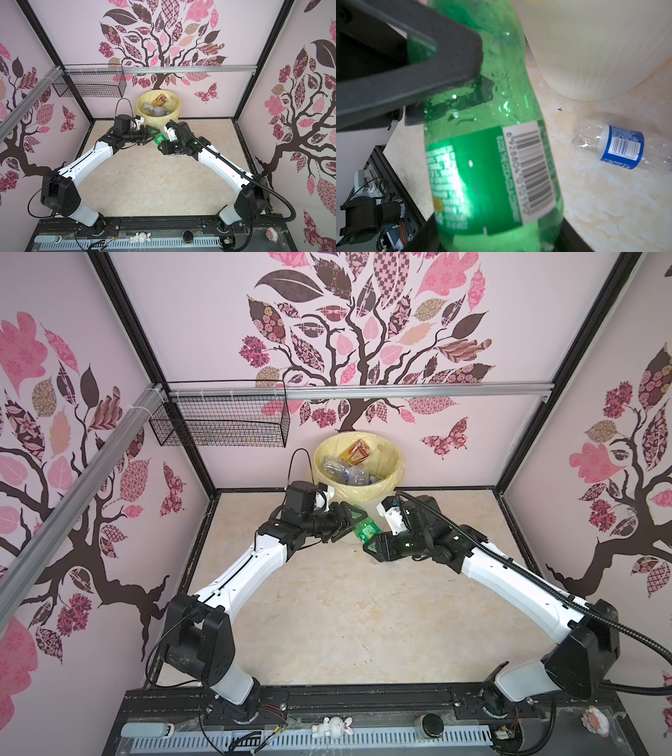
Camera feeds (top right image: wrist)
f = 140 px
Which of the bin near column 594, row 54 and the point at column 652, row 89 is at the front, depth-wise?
the bin near column 594, row 54

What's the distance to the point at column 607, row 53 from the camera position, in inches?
6.2 in

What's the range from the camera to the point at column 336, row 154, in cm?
49.0 cm

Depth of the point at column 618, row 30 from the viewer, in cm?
12.8 cm

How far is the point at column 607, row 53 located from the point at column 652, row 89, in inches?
7.3 in

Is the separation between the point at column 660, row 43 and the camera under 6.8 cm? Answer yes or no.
no

